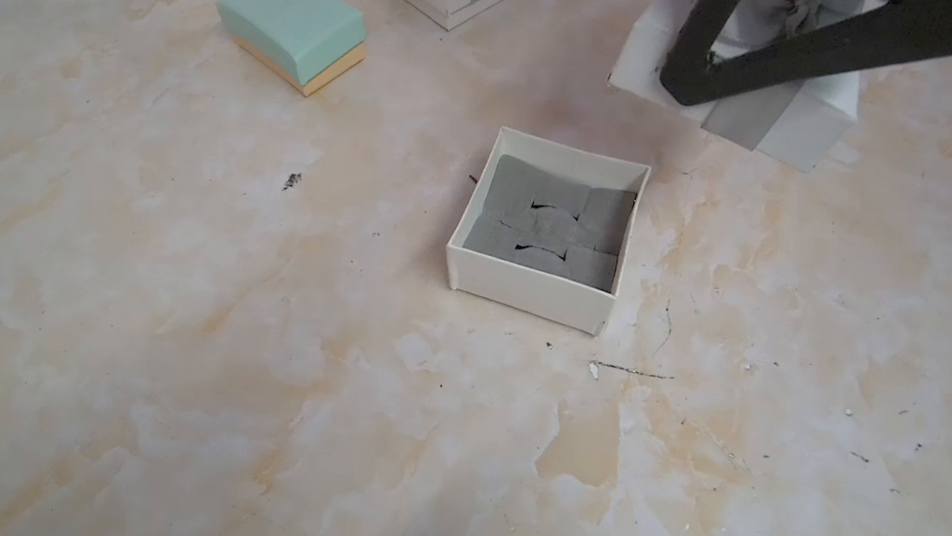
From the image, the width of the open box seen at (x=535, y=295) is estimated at 8 centimetres.
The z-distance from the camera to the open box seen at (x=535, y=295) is 24 centimetres.
